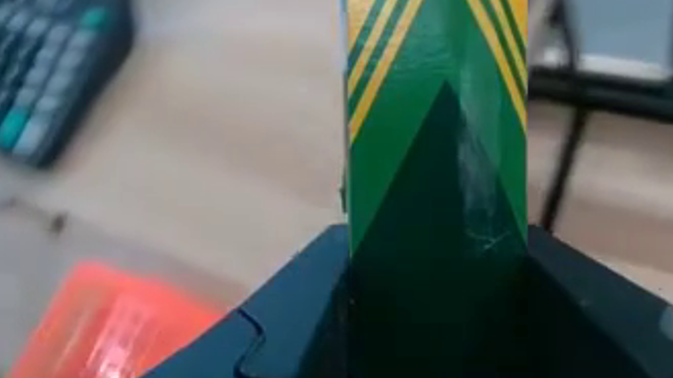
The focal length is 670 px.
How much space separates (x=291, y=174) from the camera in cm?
33.8

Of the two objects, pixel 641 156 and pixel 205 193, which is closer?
pixel 205 193

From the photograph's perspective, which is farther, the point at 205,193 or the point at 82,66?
the point at 82,66

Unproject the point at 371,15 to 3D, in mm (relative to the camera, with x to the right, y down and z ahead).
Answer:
(5, -23, 84)

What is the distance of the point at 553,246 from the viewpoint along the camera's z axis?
0.094 meters

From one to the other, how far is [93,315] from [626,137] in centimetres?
41.6

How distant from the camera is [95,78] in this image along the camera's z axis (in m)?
0.415

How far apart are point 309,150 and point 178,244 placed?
0.083 m

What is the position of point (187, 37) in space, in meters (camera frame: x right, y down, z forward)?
(-0.092, -0.095, 0.410)

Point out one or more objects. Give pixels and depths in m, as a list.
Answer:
- yellow-and-green pack (438,11): 0.083 m

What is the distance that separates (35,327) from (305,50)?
14.16 inches

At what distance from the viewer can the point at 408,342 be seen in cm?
8.8

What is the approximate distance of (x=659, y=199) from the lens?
408 mm

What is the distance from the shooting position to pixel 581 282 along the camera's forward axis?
3.15 inches

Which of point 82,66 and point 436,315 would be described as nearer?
point 436,315

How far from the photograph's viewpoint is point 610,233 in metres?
0.411

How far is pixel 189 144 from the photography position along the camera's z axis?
37.5 centimetres

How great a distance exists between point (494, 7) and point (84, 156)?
36.5 cm
